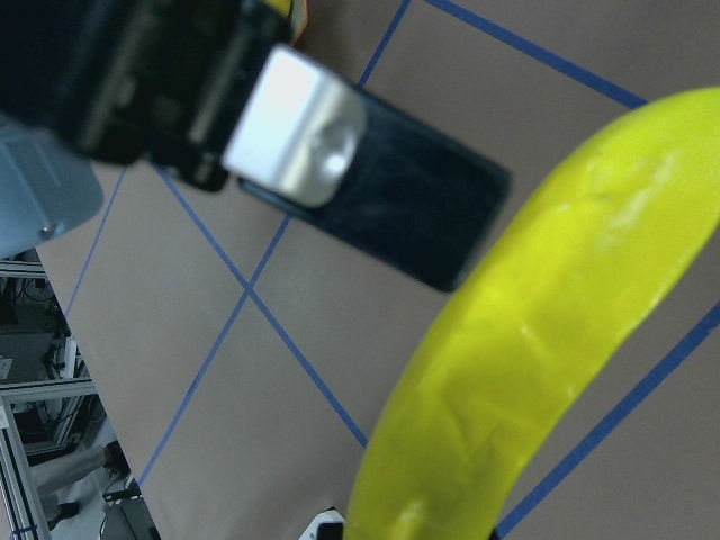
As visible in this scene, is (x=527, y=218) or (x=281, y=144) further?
(x=527, y=218)

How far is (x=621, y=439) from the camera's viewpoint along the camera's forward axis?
0.388 m

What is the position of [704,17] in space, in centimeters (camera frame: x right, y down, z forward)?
(24.6, -17.9, 36.8)

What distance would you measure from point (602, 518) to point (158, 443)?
637mm

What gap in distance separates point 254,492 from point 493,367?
0.614m

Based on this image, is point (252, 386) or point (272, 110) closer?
point (272, 110)

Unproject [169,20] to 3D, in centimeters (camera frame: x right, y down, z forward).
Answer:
(-2.3, -3.0, 6.3)

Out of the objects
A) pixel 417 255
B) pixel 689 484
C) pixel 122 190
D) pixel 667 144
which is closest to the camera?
pixel 417 255

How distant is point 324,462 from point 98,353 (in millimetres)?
562

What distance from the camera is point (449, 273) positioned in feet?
0.267

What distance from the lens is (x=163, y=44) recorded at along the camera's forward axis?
0.208ft

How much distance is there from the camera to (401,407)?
11.6cm

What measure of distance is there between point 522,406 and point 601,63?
0.391 metres

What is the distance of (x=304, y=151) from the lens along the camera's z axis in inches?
2.84

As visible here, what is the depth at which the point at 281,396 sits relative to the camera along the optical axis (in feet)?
2.048

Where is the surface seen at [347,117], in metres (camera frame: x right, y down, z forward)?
(-0.002, -0.021, 0.073)

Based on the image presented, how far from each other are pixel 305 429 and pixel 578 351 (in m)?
0.526

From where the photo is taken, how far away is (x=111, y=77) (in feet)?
0.201

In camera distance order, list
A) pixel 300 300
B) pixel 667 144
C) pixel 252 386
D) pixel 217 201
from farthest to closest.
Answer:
1. pixel 217 201
2. pixel 252 386
3. pixel 300 300
4. pixel 667 144

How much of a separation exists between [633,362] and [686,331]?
0.042 metres

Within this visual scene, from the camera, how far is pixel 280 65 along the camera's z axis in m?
0.069

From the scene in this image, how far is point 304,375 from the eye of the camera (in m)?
0.603

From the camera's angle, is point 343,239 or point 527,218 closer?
point 343,239
